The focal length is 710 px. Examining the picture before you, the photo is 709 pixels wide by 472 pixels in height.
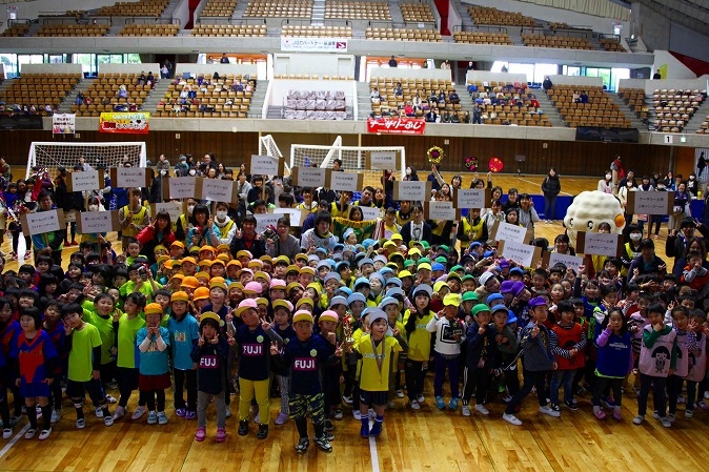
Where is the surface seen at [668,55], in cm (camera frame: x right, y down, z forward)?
(1657, -954, 3726)

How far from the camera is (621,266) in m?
9.80

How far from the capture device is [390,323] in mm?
7533

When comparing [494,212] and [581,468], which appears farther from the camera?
[494,212]

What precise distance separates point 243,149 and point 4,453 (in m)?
26.0

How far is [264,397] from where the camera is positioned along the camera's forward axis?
281 inches

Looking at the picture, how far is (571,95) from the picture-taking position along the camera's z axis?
3387 cm

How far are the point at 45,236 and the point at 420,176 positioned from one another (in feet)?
64.6

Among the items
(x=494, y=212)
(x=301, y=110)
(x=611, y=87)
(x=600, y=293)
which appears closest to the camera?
(x=600, y=293)

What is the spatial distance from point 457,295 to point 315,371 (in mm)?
1913

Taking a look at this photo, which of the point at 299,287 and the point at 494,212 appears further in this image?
the point at 494,212

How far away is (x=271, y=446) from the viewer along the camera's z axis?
7115 millimetres

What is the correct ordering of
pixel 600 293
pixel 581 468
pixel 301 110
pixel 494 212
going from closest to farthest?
1. pixel 581 468
2. pixel 600 293
3. pixel 494 212
4. pixel 301 110

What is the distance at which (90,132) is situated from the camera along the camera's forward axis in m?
31.9

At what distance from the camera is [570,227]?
11.5 m

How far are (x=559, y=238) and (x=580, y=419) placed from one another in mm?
2932

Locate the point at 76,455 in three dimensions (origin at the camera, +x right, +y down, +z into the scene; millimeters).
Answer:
(-2690, 2126, 6870)

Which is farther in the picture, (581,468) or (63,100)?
(63,100)

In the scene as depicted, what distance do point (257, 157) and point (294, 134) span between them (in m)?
18.4

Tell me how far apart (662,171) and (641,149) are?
4.69ft

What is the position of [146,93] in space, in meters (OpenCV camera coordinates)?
(-9.59, -6.61, 32.83)

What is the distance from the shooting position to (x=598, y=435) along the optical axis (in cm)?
749

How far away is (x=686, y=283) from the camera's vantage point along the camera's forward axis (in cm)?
926
